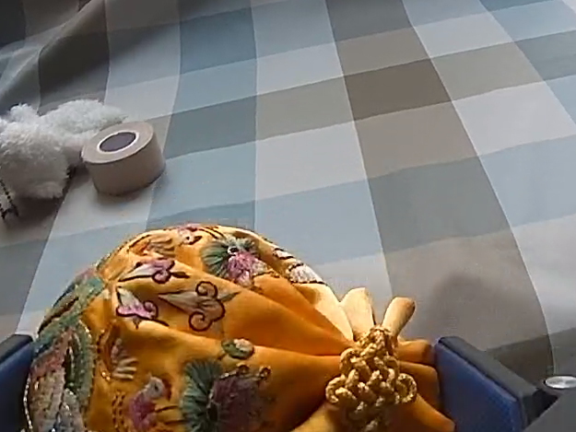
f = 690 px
would the beige tape roll at column 121, row 157 be more than 2 centimetres across
Answer yes or no.
yes
So which is further, the embroidered orange drawstring pouch at column 203, row 386 or the white plush at column 34, row 149?
the white plush
